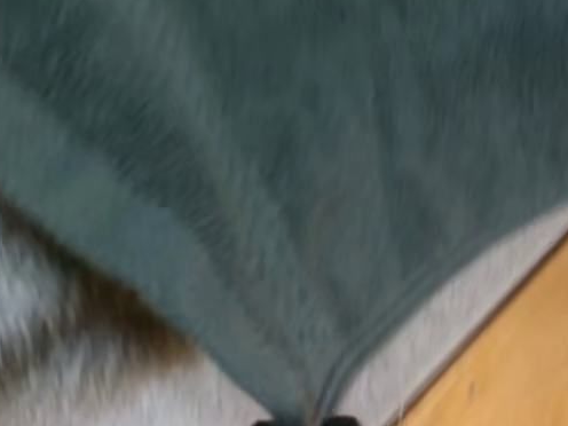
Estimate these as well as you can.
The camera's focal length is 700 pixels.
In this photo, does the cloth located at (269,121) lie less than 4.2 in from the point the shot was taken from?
No
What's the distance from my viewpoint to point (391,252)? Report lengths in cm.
16.2 cm
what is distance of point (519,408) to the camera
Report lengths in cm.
33.9 cm
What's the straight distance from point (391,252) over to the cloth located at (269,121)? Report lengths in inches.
1.9 in
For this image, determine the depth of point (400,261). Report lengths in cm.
16.5 cm
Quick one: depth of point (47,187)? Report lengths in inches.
4.3 in
